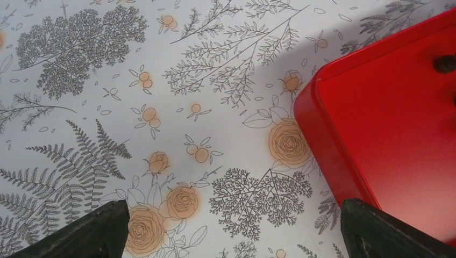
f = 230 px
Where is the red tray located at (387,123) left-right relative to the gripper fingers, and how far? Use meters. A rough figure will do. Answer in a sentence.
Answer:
The sideways correction needed to align the end effector with the red tray located at (387,123) is 0.13 meters to the right.
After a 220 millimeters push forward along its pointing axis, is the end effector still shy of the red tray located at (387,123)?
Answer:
no
